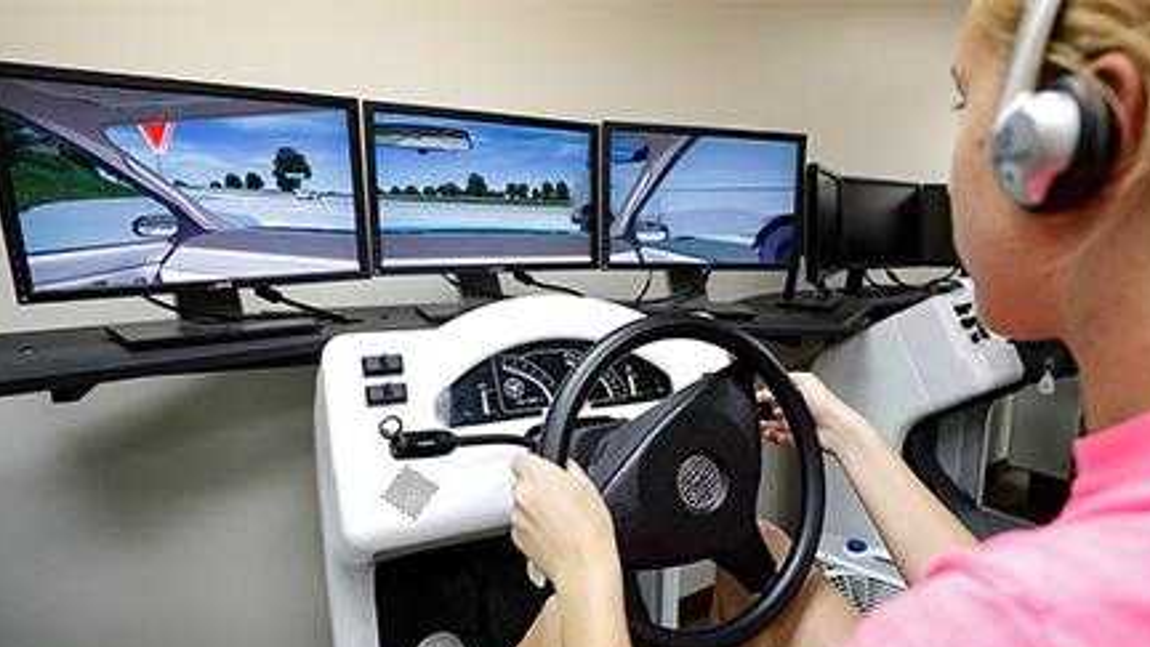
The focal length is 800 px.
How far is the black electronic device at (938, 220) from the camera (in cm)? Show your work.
Edge pixels: (930, 184), (940, 266)
Real span: about 23.6 cm
Apparent span = sqrt((940 - 930)^2 + (266 - 184)^2) = 83 px
Depth = focal length * real span / apparent span = 800 * 23.6 / 83 = 227.5 cm
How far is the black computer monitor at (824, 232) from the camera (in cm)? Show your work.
Edge pixels: (819, 163), (820, 288)
Real span: about 32.0 cm
Apparent span = sqrt((820 - 819)^2 + (288 - 163)^2) = 125 px
Depth = focal length * real span / apparent span = 800 * 32.0 / 125 = 204.8 cm
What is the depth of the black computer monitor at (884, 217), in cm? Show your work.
Edge pixels: (879, 179), (879, 267)
Real span: about 23.9 cm
Apparent span = 267 - 179 = 88 px
Depth = focal length * real span / apparent span = 800 * 23.9 / 88 = 217.3 cm
